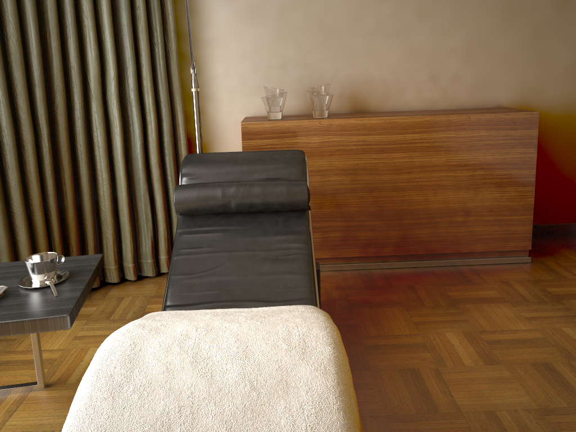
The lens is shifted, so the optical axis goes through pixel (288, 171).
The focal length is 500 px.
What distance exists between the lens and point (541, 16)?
3114 millimetres

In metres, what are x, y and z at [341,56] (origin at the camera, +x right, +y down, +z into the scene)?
(0.34, -0.72, 3.14)

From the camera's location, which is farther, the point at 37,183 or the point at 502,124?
the point at 502,124

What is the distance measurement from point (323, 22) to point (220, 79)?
2.41 ft

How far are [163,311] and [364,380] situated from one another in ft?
2.71

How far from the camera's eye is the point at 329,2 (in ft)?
10.1

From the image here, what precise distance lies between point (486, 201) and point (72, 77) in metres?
2.37

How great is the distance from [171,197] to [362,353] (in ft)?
4.80

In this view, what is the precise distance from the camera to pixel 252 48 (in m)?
3.12

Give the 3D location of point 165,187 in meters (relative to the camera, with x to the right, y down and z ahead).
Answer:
(-0.73, 0.10, 2.96)

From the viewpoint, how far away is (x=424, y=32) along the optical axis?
312 centimetres

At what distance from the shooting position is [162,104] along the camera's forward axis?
286cm

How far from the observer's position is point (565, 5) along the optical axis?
3.11 metres

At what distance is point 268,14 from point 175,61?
66 cm

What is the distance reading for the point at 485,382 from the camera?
72.5 inches

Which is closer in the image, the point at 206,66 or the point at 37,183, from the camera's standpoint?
the point at 37,183

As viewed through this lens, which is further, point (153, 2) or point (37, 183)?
point (153, 2)

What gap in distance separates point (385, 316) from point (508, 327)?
0.54 meters

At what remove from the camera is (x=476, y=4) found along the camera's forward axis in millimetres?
3094

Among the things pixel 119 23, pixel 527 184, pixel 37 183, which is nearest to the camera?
pixel 37 183

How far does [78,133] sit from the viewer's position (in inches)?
102

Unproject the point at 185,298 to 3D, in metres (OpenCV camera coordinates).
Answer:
(-0.38, 0.47, 1.83)

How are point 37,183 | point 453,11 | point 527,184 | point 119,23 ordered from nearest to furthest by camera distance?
point 37,183 < point 119,23 < point 527,184 < point 453,11
